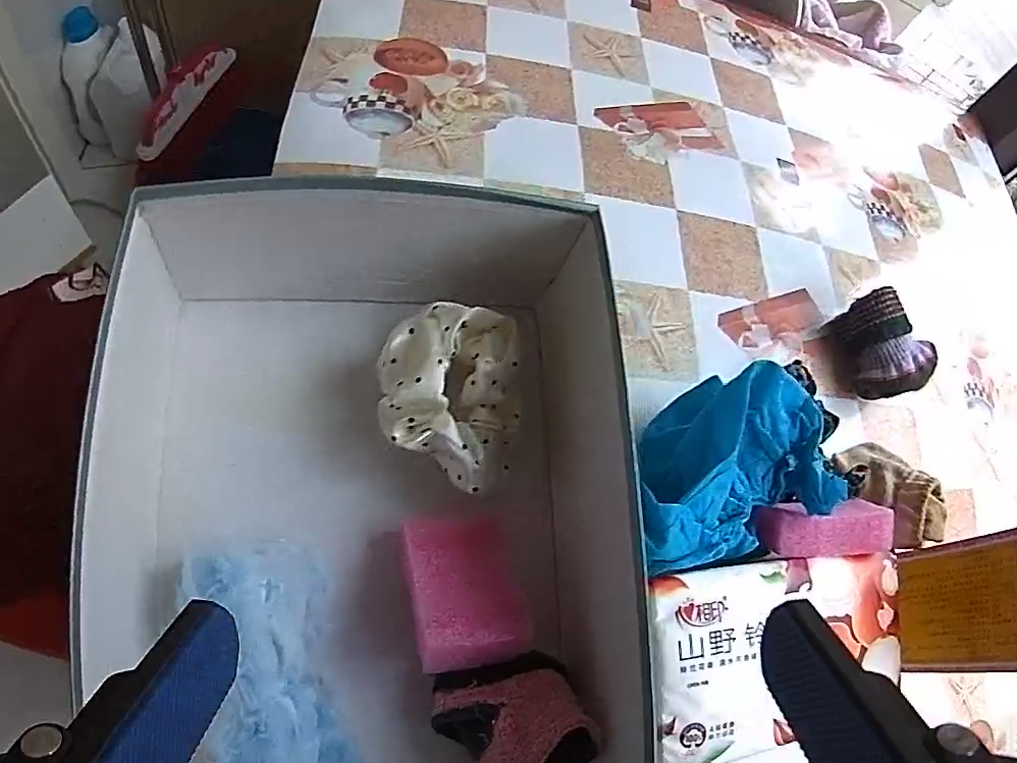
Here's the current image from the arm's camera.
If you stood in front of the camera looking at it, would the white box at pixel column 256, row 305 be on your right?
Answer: yes
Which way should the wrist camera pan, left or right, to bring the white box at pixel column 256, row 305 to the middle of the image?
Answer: left
